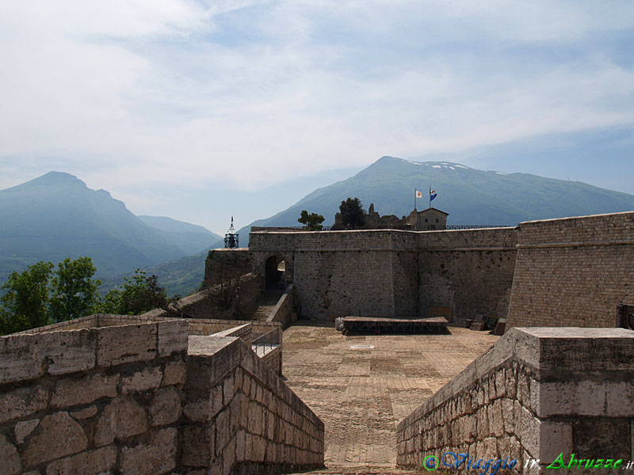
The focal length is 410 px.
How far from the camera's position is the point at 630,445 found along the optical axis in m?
2.96

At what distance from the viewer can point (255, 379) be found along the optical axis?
14.2ft

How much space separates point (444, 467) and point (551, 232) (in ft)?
48.2

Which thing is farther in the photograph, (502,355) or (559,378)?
(502,355)

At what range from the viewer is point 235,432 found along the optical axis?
3.77m

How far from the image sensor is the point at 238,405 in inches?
151

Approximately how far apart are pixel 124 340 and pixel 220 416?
40.9 inches

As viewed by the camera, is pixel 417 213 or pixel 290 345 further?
pixel 417 213

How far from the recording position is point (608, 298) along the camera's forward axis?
14109 millimetres

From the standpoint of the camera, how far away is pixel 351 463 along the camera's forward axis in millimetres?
7746

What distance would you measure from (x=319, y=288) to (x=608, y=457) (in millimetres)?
22357

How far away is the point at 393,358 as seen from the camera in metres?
15.5

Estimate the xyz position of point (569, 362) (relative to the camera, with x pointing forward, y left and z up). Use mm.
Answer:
(2979, -1840, -910)

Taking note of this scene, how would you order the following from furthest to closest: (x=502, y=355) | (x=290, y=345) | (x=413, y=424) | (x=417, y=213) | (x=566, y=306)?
(x=417, y=213) → (x=290, y=345) → (x=566, y=306) → (x=413, y=424) → (x=502, y=355)

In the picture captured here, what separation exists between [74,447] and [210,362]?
1.01 meters

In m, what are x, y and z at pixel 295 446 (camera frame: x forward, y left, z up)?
(5.87, 0.31, -3.01)

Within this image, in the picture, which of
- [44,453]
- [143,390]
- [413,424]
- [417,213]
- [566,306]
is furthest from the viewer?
[417,213]

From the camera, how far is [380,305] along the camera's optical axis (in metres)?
23.4

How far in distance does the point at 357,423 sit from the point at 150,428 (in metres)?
7.71

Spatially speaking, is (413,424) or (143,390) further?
(413,424)

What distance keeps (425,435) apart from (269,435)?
95.0 inches

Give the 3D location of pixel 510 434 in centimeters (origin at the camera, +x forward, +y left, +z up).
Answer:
(344, -163, -166)

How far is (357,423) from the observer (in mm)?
9805
